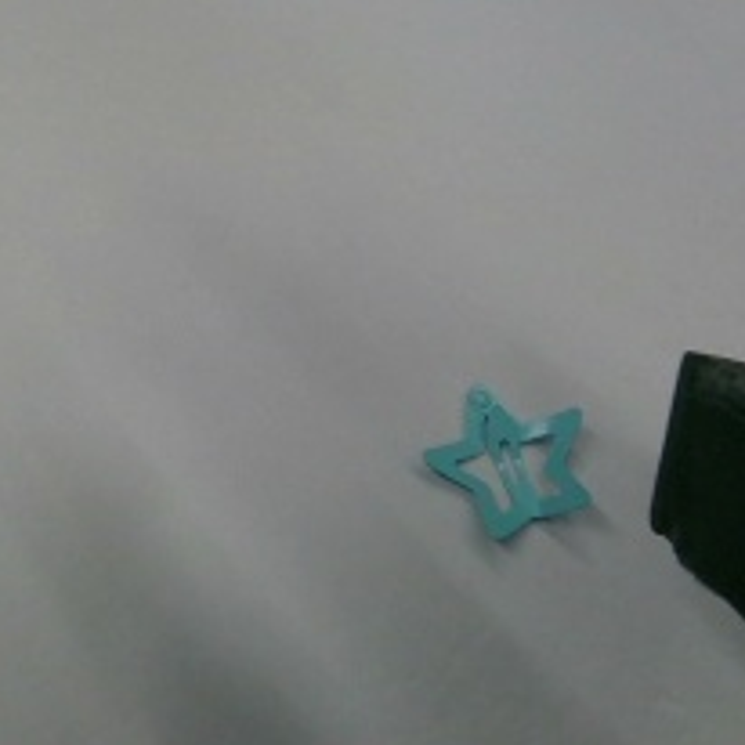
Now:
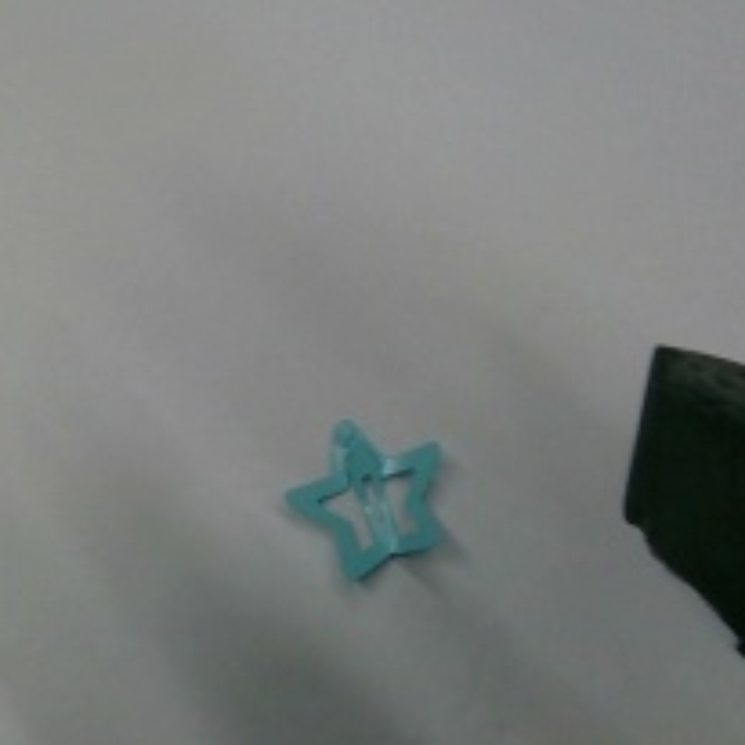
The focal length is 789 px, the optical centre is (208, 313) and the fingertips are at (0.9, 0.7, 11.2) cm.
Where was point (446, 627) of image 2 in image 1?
[593, 593]
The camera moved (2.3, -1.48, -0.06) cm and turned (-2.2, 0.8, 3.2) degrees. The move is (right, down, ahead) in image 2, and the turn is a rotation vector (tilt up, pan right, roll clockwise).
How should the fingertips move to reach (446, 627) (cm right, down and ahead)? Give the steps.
Match in image 1: (593, 593)
Lens distortion: small
Without the rotation = (593, 593) rotated by (2.2, -0.8, -3.2) degrees = (589, 537)
Parallax in x = 589 - 446 = 143 px
Pixels from centre = 589 - 208 = 381 px
Depth = (focal length * move right - pixels from centre * move ahead) / parallax = (789 * 2.3 - 381 * (-0.06)) / 143 = (1814.7 - (-22.86)) / 143 = 1837.56 / 143 = 12.9 cm
Right of the camera = (x - centre x) * depth / focal length = (446 - 208) * 12.9 / 789 = 3.9 cm
Down from the camera = (y - centre y) * depth / focal length = (627 - 313) * 12.9 / 789 = 5.1 cm
Offset = (right, down, depth) - fingertips = (3.9, 5.1, 12.9) - (0.9, 0.7, 11.2) = (3.0, 4.4, 1.7) cm
Would the fingertips close on that exact spot? no
